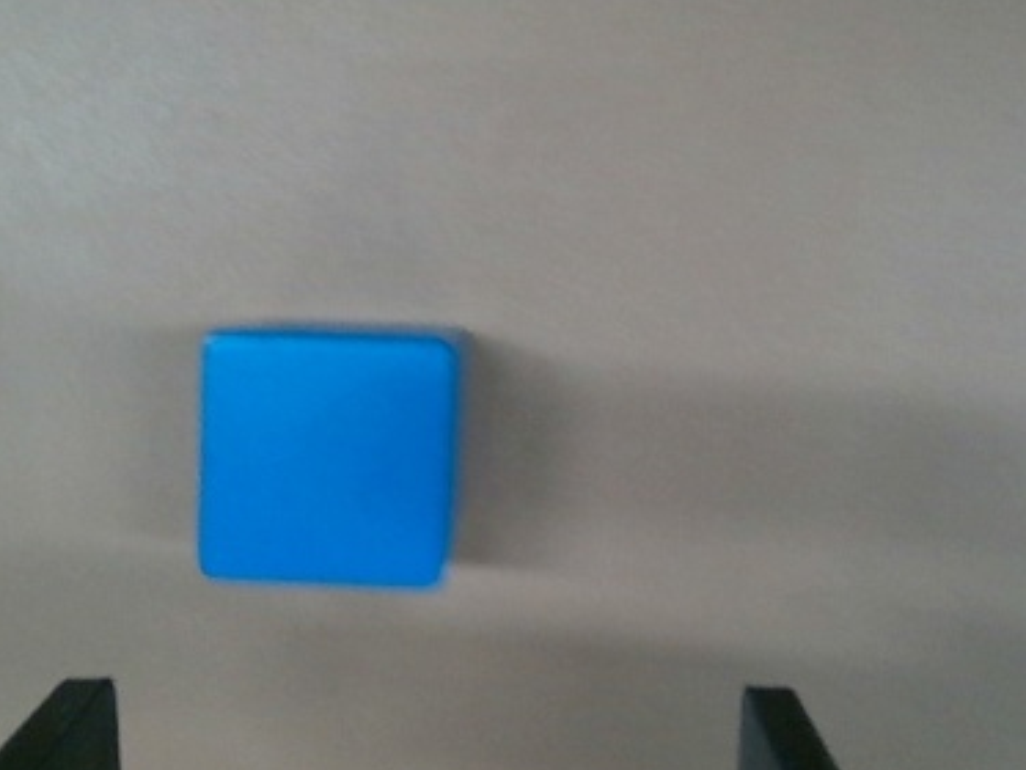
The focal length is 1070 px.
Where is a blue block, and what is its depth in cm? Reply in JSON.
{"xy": [328, 457], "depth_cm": 20.5}
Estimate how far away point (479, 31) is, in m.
0.250
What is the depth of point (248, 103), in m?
0.251
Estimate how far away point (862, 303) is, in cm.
25.3
